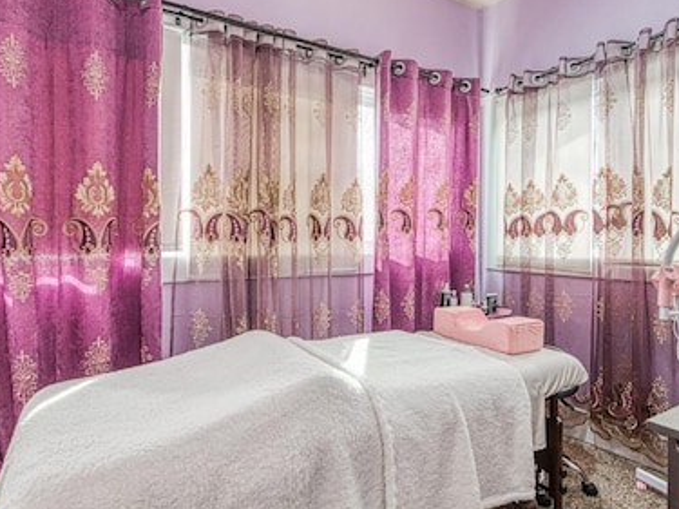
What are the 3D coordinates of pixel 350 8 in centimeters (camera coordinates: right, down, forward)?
(8, -143, 252)

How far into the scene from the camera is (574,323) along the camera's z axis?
2473mm

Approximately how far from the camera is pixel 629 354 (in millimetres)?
2165

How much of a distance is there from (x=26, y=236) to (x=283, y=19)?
1.55 metres

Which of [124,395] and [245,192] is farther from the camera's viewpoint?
[245,192]

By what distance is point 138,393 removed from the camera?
1.32 meters

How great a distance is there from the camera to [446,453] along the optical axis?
4.50ft

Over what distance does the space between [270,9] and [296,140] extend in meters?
0.71

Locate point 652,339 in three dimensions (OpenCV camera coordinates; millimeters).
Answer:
(1551, 416, 2085)

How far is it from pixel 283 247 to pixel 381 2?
161 cm

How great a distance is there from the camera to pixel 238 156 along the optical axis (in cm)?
211

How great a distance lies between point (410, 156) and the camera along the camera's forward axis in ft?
8.44

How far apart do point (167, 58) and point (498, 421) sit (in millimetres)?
2018

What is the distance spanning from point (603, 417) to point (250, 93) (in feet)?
7.96

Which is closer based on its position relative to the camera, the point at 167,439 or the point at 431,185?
the point at 167,439

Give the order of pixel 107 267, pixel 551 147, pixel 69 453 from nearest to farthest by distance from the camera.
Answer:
pixel 69 453, pixel 107 267, pixel 551 147

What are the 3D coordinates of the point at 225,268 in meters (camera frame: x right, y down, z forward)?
(-0.50, 0.06, 2.12)

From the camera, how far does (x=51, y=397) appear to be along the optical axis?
4.39 feet

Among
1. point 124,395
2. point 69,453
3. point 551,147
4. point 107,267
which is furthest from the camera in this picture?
point 551,147

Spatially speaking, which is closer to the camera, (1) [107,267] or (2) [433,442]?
(2) [433,442]

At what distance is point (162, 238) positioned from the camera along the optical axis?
202cm

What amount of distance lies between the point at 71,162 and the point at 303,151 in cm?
98

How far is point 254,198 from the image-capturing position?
2.15 metres
